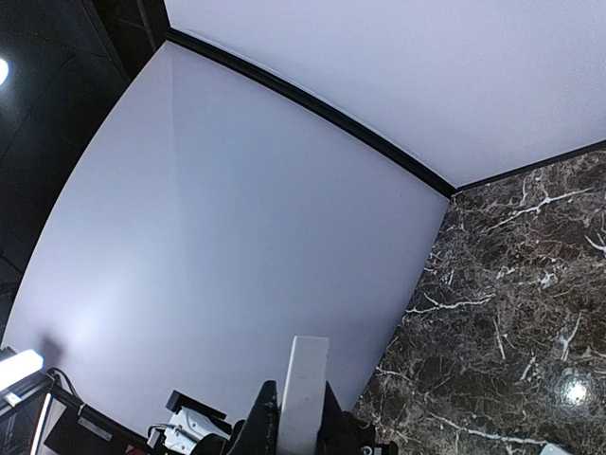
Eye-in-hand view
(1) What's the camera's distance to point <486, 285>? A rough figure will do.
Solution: Close to 0.54 m.
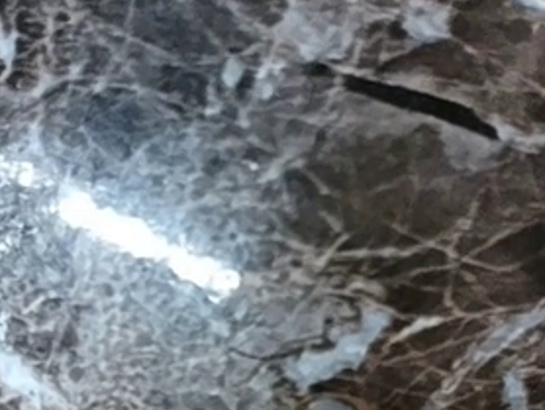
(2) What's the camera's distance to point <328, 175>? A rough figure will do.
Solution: Close to 0.07 m.
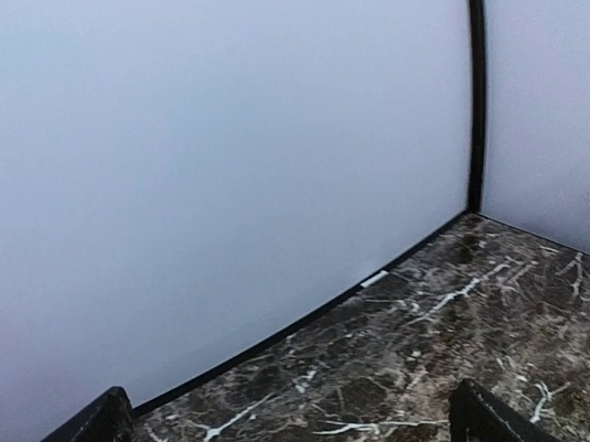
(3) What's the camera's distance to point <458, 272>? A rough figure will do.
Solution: Close to 0.67 m.
